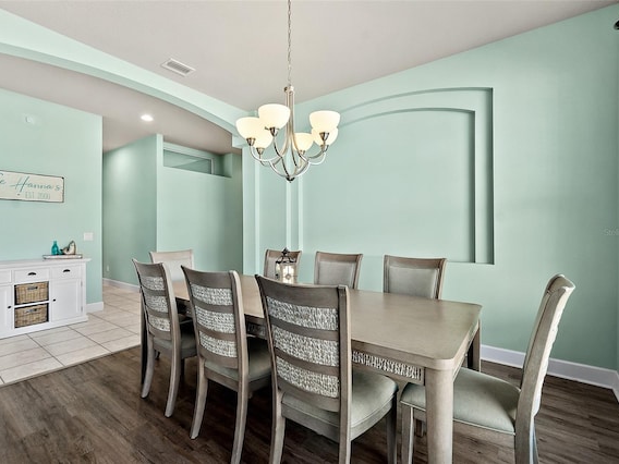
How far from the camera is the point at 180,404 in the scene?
2208mm

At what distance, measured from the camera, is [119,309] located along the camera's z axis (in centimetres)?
465

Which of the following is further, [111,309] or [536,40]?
[111,309]

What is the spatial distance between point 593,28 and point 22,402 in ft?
17.0

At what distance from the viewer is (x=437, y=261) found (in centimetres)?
240

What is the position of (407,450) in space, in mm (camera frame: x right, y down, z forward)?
(438, 990, 1448)

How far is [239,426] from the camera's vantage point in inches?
63.9

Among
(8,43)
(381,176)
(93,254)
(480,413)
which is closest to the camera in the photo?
(480,413)

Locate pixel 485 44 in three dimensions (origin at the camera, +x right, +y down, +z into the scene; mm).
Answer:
(1622, -1741, 2998)

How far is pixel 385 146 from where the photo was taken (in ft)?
12.0

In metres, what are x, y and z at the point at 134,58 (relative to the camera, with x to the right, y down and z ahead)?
(-1.72, -1.71, 3.00)

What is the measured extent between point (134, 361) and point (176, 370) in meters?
1.22

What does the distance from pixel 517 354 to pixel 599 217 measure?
1.31 meters

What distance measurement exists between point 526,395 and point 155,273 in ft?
6.65

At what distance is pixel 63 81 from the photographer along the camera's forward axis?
350cm

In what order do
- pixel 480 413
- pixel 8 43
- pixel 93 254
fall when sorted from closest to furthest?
pixel 480 413 < pixel 8 43 < pixel 93 254

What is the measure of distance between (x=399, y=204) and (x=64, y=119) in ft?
15.3

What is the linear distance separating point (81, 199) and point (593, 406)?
5954 millimetres

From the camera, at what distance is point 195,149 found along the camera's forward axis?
6715 mm

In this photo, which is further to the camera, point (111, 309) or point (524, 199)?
point (111, 309)

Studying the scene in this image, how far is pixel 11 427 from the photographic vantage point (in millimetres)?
1886

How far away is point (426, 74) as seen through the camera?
10.8ft

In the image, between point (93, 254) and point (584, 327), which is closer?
point (584, 327)
